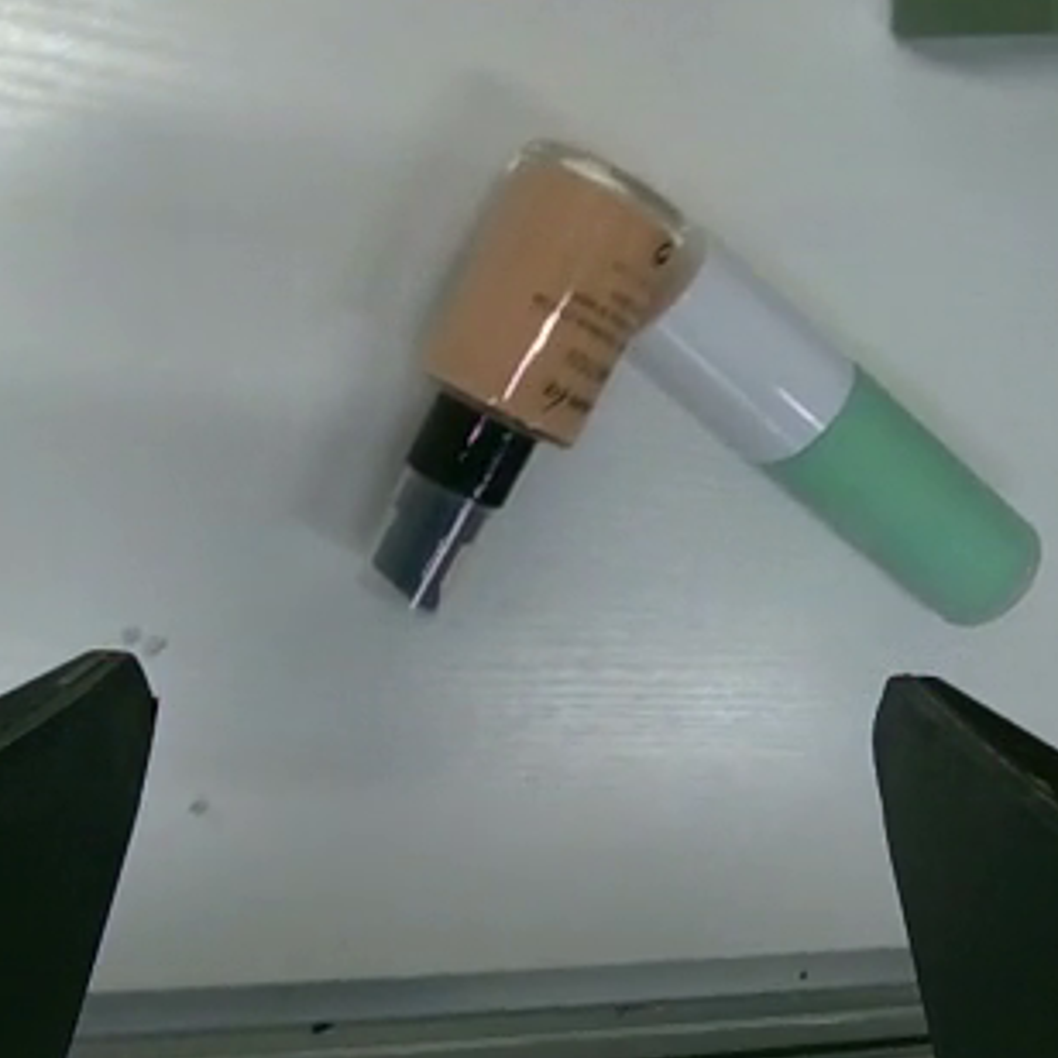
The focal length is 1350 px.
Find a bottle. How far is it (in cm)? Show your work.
Pixel: (578, 259)
Edges: (431, 328), (581, 432)
Size in pixels = sqrt((581 - 431)^2 + (432 - 328)^2) = 183 px
Actual size: about 3.5 cm
Distance from the camera = focal length * actual size / size in pixels = 1350 * 3.5 / 183 = 25.8 cm
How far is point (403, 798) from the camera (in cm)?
31.0
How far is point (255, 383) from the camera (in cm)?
27.4
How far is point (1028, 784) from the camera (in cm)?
10.6
